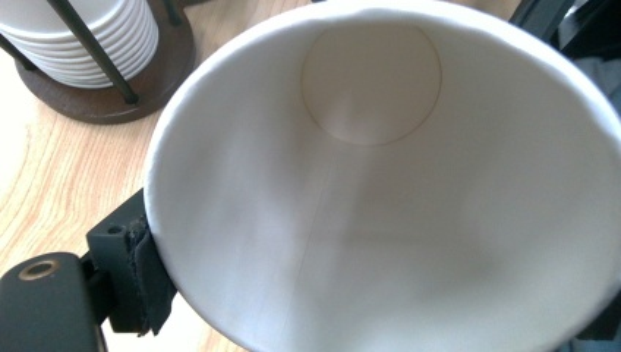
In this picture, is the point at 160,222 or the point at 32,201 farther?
the point at 32,201

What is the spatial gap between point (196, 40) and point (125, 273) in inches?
8.43

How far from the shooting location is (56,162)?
0.192 metres

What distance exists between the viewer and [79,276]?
51 millimetres

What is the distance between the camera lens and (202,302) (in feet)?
0.220

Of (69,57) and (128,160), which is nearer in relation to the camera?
(69,57)

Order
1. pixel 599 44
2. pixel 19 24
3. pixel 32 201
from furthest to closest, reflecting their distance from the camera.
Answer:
pixel 599 44, pixel 32 201, pixel 19 24

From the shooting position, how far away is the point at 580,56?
0.303 meters

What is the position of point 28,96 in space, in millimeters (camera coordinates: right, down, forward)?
(-180, -51, 202)

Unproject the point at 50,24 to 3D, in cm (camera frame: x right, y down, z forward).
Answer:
(-12.3, -7.2, 14.9)

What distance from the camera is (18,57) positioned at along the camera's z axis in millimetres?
184

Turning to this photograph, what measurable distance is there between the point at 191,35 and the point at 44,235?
0.499 ft

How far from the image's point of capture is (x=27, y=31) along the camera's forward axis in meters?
0.151

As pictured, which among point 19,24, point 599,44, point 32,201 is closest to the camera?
point 19,24

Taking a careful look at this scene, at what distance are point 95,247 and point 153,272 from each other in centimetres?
1.1

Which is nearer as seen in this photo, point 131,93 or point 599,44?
point 131,93

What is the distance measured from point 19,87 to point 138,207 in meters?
0.217

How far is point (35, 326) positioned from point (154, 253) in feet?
0.066

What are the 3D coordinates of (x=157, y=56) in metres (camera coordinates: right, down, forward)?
(-0.101, -0.079, 0.208)

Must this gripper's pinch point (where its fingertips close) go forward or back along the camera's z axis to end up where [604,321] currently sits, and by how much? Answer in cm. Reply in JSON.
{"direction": "back", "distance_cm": 5.7}

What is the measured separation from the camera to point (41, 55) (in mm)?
167

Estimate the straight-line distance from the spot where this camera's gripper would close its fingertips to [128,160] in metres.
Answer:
0.151

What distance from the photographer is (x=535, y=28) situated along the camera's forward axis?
0.325ft

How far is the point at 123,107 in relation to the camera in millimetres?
196

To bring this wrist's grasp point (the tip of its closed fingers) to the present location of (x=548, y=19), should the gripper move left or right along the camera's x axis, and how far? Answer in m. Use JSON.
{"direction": "right", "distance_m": 0.064}

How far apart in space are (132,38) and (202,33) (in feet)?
0.195

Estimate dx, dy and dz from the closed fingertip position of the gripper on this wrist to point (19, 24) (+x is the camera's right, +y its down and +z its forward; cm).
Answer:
(-14.6, -7.3, 3.7)
